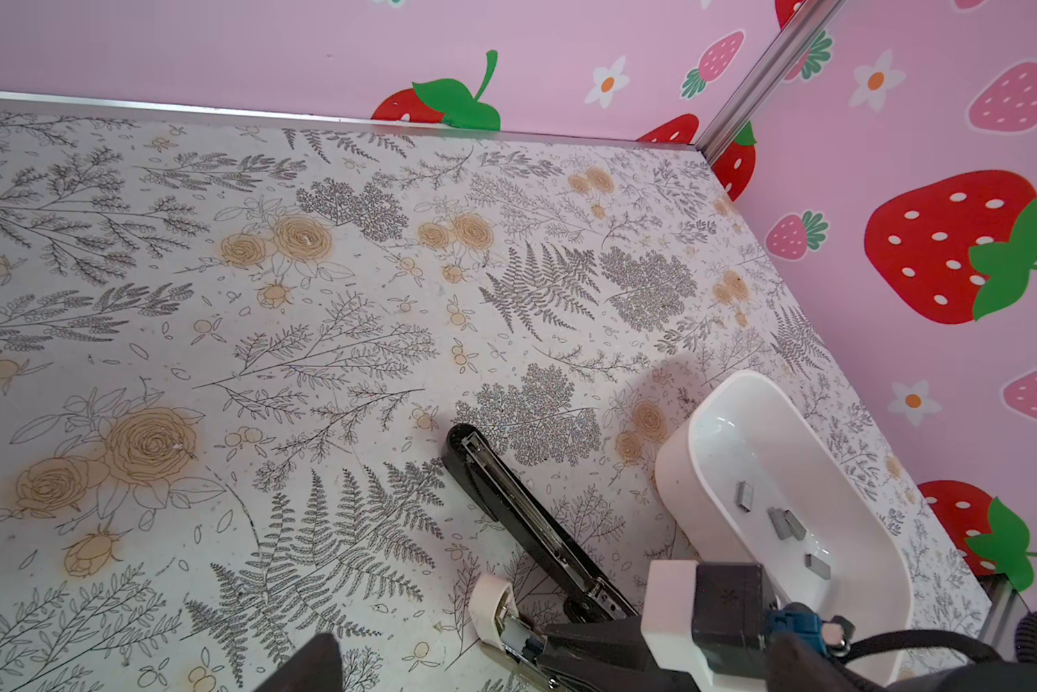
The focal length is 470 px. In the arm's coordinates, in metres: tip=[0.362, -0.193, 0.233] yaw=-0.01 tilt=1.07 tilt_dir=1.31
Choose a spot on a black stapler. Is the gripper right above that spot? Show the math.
Black stapler: pixel (518, 508)
Where the gripper would land: (391, 687)
Gap right in the image ~ 0.063 m
Gap up in the image ~ 0.098 m
Image right, in the arm's axes = (cos(yaw), sin(yaw)) = (cos(-0.01), sin(-0.01)) = (1.000, -0.010)
Image up, in the arm's axes = (-sin(yaw), cos(yaw)) = (0.010, 1.000)
Move = gap right * image right + gap up * image up = 0.063 * (1.000, -0.010) + 0.098 * (0.010, 1.000) = (0.064, 0.097) m
Target = tip + move = (0.362, -0.193) + (0.064, 0.097) = (0.426, -0.096) m
Length of the move = sqrt(0.064**2 + 0.097**2) = 0.116 m
Lined up (within 0.02 m)? 0.116 >= 0.02, so no
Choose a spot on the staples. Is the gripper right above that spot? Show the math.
Staples: pixel (785, 523)
Where the gripper would land: (391, 687)
Gap right in the image ~ 0.357 m
Gap up in the image ~ 0.130 m
Image right, in the arm's axes = (cos(yaw), sin(yaw)) = (cos(-0.01), sin(-0.01)) = (1.000, -0.010)
Image up, in the arm's axes = (-sin(yaw), cos(yaw)) = (0.010, 1.000)
Move = gap right * image right + gap up * image up = 0.357 * (1.000, -0.010) + 0.130 * (0.010, 1.000) = (0.358, 0.126) m
Target = tip + move = (0.362, -0.193) + (0.358, 0.126) = (0.720, -0.067) m
Length of the move = sqrt(0.358**2 + 0.126**2) = 0.380 m
Lined up (within 0.02 m)? 0.380 >= 0.02, so no
